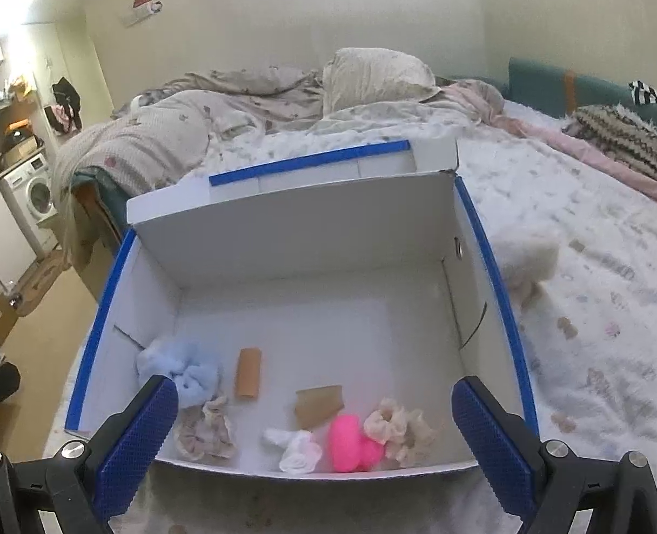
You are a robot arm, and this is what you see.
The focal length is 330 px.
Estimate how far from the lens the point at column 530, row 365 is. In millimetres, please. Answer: 282 mm from the camera.
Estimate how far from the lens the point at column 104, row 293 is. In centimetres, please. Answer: 26.1 cm from the camera.
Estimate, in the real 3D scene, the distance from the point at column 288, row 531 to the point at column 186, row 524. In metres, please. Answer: Around 0.094 m.
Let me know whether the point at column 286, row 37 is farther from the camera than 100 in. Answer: no
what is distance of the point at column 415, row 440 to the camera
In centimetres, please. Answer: 24.3 cm or so.
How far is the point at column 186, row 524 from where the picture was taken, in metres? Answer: Its depth is about 0.204 m.
